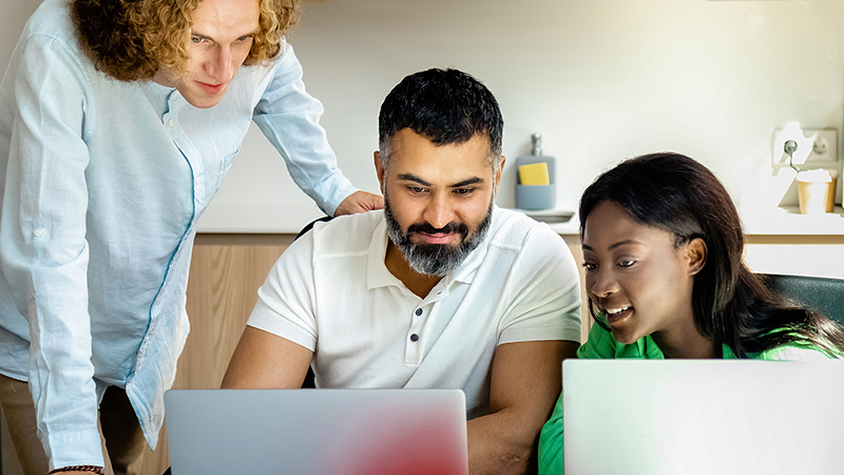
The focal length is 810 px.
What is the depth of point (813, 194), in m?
2.38
